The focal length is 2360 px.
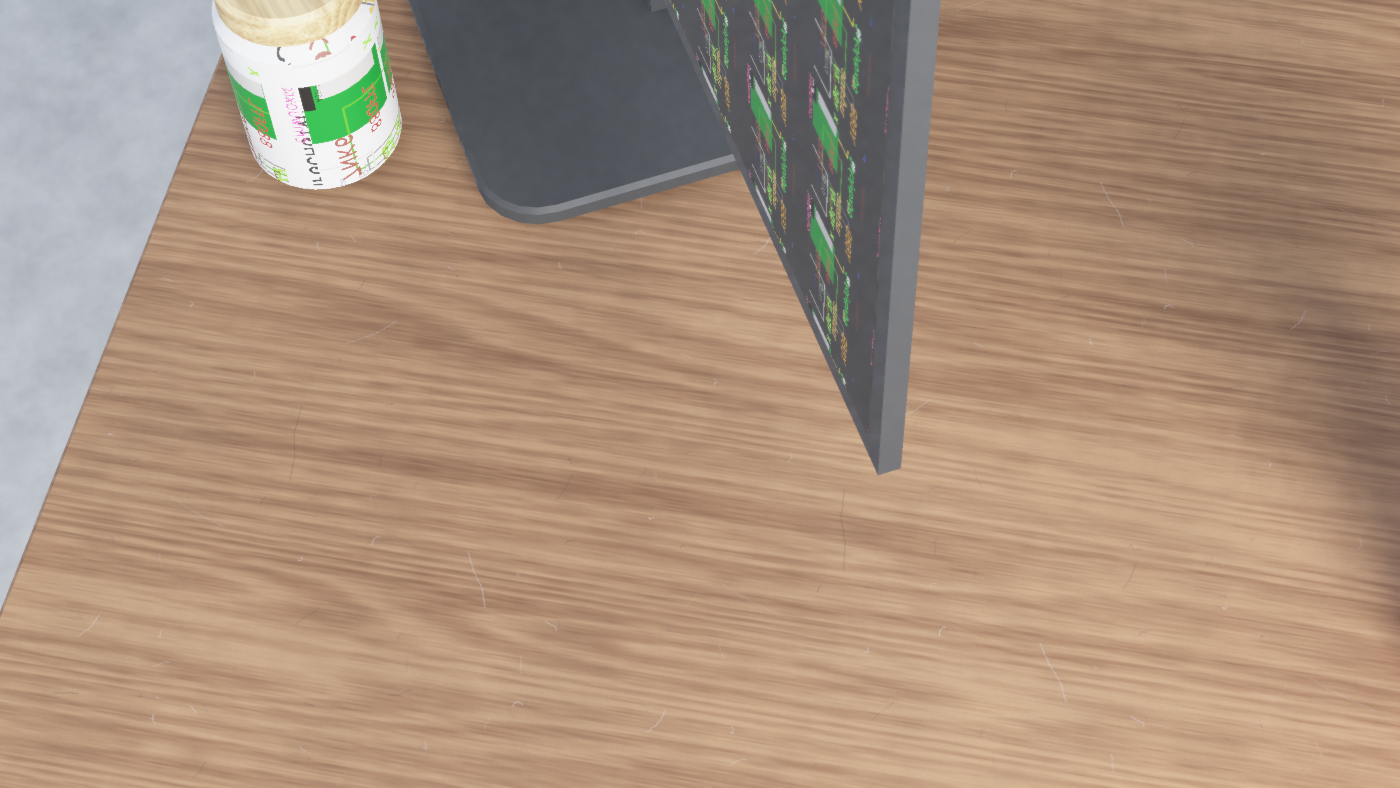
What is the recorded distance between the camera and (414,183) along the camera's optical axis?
3.041 feet

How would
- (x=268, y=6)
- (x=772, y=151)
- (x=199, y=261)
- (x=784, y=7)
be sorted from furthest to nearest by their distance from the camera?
1. (x=199, y=261)
2. (x=268, y=6)
3. (x=772, y=151)
4. (x=784, y=7)

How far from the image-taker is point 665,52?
0.947 meters

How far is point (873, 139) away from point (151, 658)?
33.5 centimetres

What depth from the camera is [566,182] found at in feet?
2.993

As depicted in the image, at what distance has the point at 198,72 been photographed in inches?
84.21

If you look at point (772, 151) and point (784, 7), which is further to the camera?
point (772, 151)

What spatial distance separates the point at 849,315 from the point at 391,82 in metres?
0.261

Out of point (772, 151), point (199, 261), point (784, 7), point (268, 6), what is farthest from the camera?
point (199, 261)

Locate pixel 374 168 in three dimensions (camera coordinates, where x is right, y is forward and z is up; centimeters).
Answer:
(-12.7, 92.2, 8.8)

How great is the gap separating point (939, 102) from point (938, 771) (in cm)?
28.8

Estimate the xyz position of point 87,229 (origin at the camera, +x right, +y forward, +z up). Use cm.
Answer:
(-53.0, 204.6, 14.2)

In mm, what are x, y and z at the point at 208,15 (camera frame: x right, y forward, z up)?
(-453, 2176, 349)

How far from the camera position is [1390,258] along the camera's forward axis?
0.894m

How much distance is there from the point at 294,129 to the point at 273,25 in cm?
5.5

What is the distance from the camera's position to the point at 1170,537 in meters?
0.832

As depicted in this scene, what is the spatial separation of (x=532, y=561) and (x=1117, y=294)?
243 millimetres

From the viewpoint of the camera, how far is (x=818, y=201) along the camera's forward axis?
0.727 meters

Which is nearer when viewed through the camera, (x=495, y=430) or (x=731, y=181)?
(x=495, y=430)

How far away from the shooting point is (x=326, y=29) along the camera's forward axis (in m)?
0.852

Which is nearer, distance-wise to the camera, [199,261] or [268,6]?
[268,6]

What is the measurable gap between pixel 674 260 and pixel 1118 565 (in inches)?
8.13

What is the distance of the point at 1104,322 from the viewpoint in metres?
0.882
